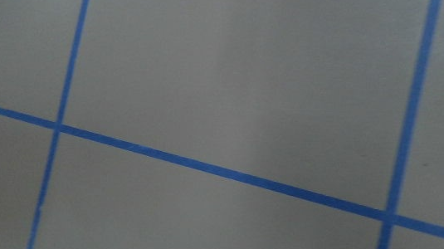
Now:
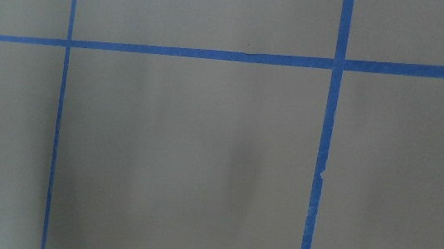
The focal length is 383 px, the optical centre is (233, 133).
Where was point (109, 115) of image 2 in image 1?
out of view
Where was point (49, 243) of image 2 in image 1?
out of view
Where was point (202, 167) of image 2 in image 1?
out of view
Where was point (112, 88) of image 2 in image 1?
out of view
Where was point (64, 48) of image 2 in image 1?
out of view
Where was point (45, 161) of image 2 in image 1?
out of view
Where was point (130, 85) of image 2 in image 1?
out of view
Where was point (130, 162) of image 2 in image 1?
out of view
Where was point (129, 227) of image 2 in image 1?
out of view
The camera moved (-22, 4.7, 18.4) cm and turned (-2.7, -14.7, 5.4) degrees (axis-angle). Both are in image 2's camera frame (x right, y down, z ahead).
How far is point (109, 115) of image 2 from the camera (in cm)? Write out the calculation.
In image 1: out of view, so can't triangulate
Depth ≈ 50.7 cm
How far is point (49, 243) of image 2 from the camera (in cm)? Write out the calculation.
In image 1: out of view, so can't triangulate
Depth ≈ 57.0 cm
